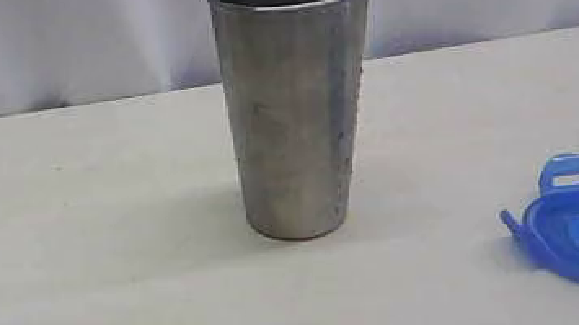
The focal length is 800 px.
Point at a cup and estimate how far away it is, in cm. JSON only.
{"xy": [287, 15], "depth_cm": 38.1}
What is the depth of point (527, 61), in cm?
62.2
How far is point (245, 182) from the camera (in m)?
0.467
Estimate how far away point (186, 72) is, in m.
0.674
